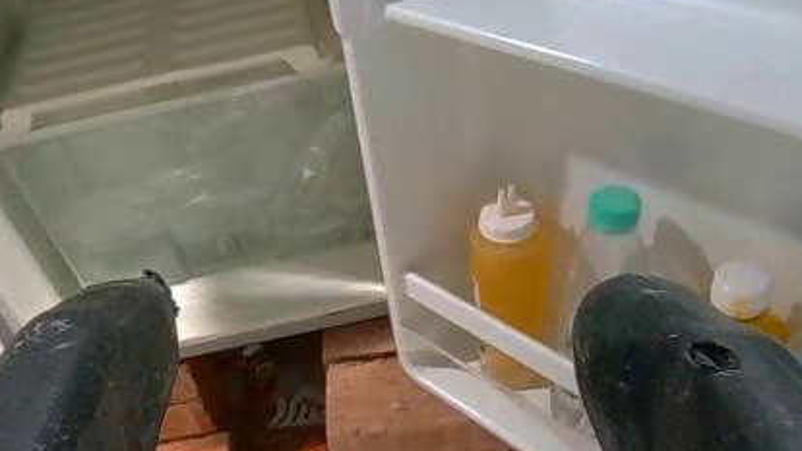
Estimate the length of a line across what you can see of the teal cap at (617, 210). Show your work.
True size ≈ 3.1 cm
Edge pixels: (589, 210), (640, 210)
Apparent size = 640 - 589 = 51 px
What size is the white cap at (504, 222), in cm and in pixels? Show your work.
True size ≈ 3.7 cm
Edge pixels: (489, 238), (527, 200)
Apparent size = √((527 - 489)² + (238 - 200)²) = 54 px
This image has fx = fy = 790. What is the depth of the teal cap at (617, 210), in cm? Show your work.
Distance from the camera = focal length · true size / apparent size = 790 · 3.1 / 51 = 48.0 cm
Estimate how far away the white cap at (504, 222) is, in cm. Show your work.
Distance from the camera = focal length · true size / apparent size = 790 · 3.7 / 54 = 54.1 cm
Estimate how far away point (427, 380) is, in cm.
68.4
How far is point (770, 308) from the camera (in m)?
0.428
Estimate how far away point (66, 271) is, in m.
0.864
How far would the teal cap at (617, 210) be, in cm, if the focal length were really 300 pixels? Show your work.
Distance from the camera = focal length · true size / apparent size = 300 · 3.1 / 51 = 18.2 cm
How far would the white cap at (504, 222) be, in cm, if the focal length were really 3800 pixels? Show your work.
Distance from the camera = focal length · true size / apparent size = 3800 · 3.7 / 54 = 260.4 cm
